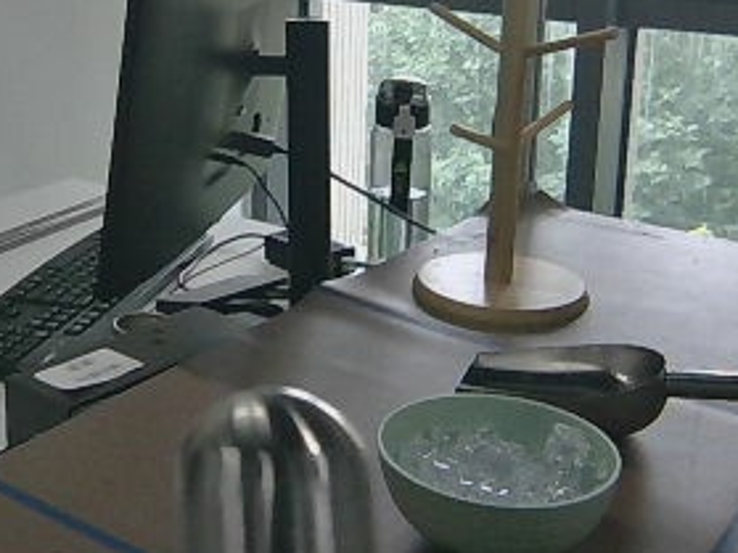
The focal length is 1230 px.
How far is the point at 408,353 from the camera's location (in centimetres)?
88.2

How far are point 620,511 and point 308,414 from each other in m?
0.59

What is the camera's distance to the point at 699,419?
0.81 meters

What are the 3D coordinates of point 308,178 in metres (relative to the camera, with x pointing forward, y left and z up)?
(1.132, 0.055, 0.090)

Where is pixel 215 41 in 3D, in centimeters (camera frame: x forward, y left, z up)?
(110.3, 13.8, 21.4)

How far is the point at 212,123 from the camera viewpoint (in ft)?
3.67

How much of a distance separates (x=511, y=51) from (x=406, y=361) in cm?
24.5

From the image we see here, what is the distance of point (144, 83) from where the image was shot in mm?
983

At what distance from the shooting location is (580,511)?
646mm

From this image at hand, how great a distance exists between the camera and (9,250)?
1294mm

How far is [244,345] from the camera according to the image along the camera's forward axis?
2.881 ft

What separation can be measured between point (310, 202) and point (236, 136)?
103 mm

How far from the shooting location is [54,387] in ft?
2.73

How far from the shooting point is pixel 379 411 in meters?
0.81

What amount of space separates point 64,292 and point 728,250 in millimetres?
595

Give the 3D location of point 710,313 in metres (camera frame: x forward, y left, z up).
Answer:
(0.938, -0.243, -0.025)
